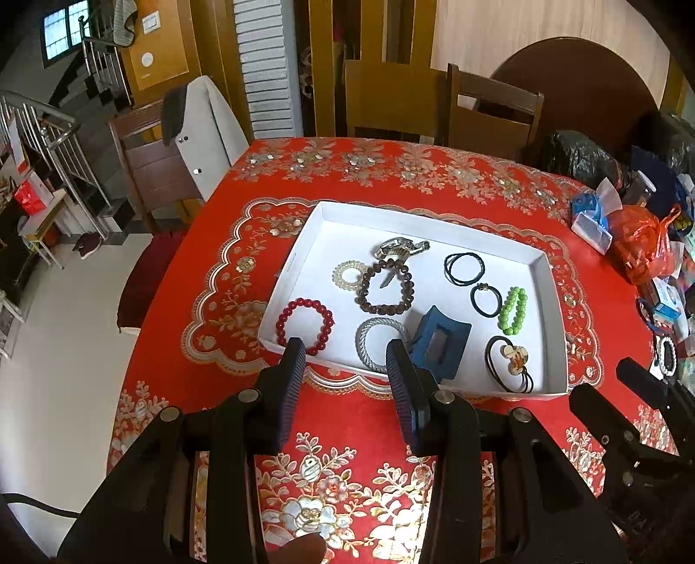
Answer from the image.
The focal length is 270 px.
Would you say the tabletop at x=348, y=182 or the doubled black elastic at x=464, y=268 is farther from the camera?
=> The tabletop
depth of the flower charm at x=513, y=360
[mm]
=> Approximately 251mm
Estimate the real-world distance between the tabletop at x=348, y=182 and the spot at pixel x=335, y=442. [mm]
=> Approximately 390mm
how about the shell-toned hair clip at x=400, y=250, is it farther than 470mm from the camera
Yes or no?
=> No
Check which of the spot at pixel x=523, y=326 and the spot at pixel x=369, y=404 is farther from the camera.
=> The spot at pixel x=523, y=326
What's the z-distance of the shallow white tray at x=417, y=221 from the camera in mm?
=> Approximately 344mm
Is it the spot at pixel x=230, y=93 or the spot at pixel x=335, y=442 that's closer to the camera?
=> The spot at pixel x=335, y=442
